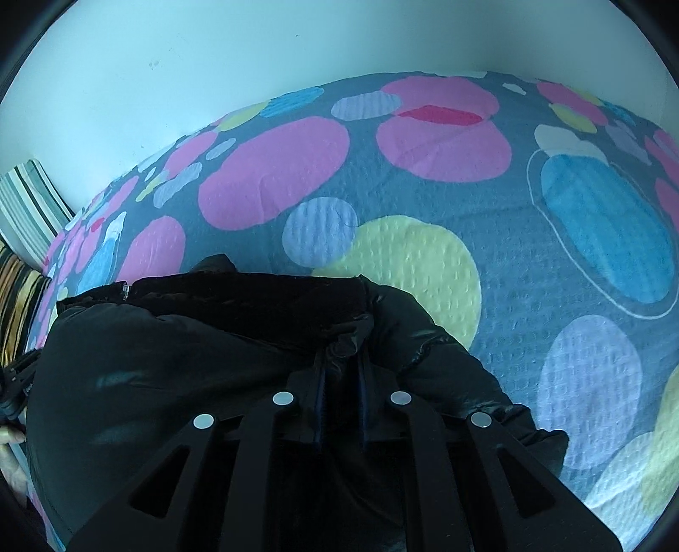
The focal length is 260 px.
How far from the camera would you say the spot at pixel (253, 184) is in centimetres? Just the number.

20.6

How far apart, point to point, are the spot at pixel (372, 428) and the spot at pixel (372, 228) in centimetres? Just the number.

11.0

which one is more distant the spot at pixel (348, 127) or the spot at pixel (513, 334)

spot at pixel (348, 127)

In this picture, how far from the camera is the spot at pixel (372, 228) in centimetres? Just the number.

14.9

Distance of the spot at pixel (372, 428) from the lens in centimetres? Just the number.

6.7

